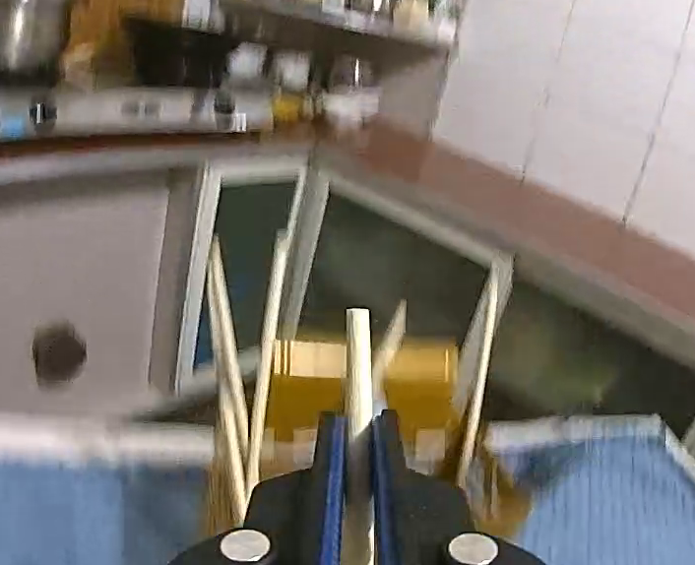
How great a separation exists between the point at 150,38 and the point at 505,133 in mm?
1024

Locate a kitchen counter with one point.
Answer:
(456, 166)

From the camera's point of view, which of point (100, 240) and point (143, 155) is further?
point (100, 240)

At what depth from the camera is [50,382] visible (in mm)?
1193

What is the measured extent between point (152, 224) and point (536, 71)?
1124 millimetres

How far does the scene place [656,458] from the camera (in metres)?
0.56

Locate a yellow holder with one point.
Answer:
(307, 411)

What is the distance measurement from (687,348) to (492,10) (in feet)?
3.86

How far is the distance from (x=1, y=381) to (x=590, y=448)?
108.4 centimetres

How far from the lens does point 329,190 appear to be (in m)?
1.41

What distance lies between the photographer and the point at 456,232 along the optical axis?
120.2 centimetres

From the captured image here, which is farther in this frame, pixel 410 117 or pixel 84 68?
pixel 410 117

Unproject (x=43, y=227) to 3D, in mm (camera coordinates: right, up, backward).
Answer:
(-562, 101, -1026)

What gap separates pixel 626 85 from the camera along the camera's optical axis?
1444mm

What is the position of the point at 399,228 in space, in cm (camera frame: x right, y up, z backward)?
(11.2, 11.6, -131.3)

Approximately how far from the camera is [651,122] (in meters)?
1.43

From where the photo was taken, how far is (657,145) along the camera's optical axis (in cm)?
142.7

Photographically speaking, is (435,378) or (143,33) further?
(143,33)

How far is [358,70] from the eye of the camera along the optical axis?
1.82 m
